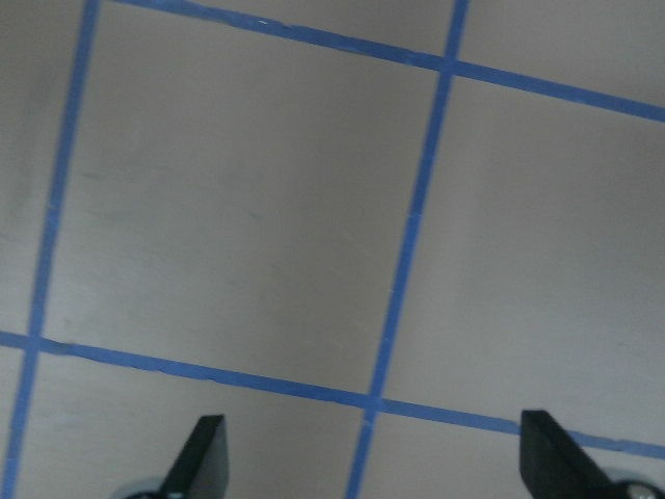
What distance separates the point at (486, 103) from the camera? Tell me briefly.
33.2 centimetres, roughly.

Determine whether the point at (272, 165) is positioned at a distance of less than 60 centimetres from the camera.
Yes

How far off is the point at (620, 476) from whoever took this picture? Tell me briefly.
It's roughly 36.2 centimetres from the lens.

Check: the point at (503, 156) nearer than 15 centimetres to camera?
No

Please report the distance between the lens and the point at (314, 175). Tell me briefly.
The point at (314, 175) sits about 33.0 centimetres away.

Tell me the distance from the viewpoint to the point at (21, 456). Tell me briefly.
The depth is 33.6 centimetres.

Is the gap between the camera and the point at (585, 370) smaller than 70 centimetres?
Yes

